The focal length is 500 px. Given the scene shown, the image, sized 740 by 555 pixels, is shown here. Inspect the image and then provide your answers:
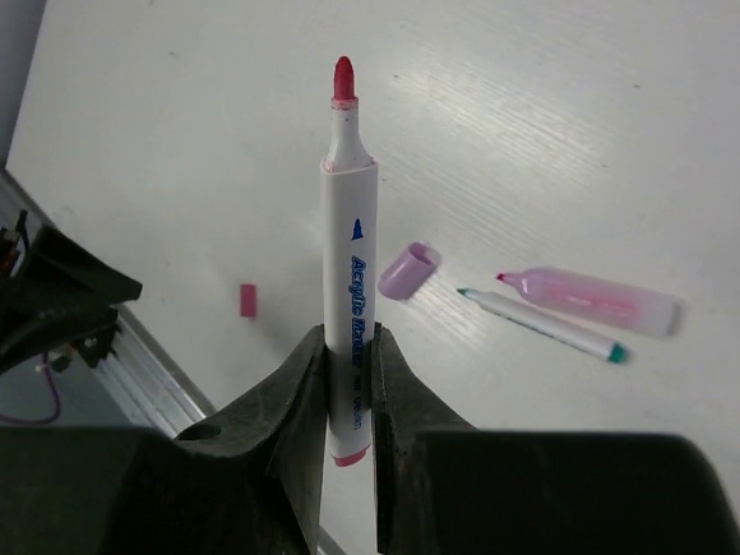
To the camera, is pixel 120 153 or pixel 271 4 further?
pixel 120 153

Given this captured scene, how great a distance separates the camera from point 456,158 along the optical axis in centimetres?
35.6

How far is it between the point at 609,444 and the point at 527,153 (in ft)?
1.057

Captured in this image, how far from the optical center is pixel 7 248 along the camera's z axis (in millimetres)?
314

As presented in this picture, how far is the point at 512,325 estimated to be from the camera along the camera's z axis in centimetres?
33.8

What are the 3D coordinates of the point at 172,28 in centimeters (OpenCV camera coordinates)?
(-20.5, -25.9, 51.7)

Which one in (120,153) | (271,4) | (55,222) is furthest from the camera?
(55,222)

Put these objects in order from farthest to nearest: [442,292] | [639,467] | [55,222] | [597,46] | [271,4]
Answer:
[55,222] > [271,4] > [442,292] > [597,46] > [639,467]

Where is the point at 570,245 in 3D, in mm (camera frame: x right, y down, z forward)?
(127, -20, 317)

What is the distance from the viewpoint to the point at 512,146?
335 mm

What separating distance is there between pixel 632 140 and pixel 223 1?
392mm

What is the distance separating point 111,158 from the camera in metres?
0.583

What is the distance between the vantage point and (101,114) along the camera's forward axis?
1.940ft

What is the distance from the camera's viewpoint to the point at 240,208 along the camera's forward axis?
47.1 centimetres

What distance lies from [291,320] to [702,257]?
30.7 cm

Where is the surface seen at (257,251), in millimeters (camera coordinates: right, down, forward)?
(-104, -23, 461)

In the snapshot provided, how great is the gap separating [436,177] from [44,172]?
1.907ft

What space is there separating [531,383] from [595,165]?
0.477 ft

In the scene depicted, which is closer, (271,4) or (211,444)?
(211,444)

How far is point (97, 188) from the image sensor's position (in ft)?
1.968

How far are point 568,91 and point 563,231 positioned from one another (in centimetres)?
8.9

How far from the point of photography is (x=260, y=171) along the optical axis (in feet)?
1.498

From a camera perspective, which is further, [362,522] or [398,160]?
[362,522]
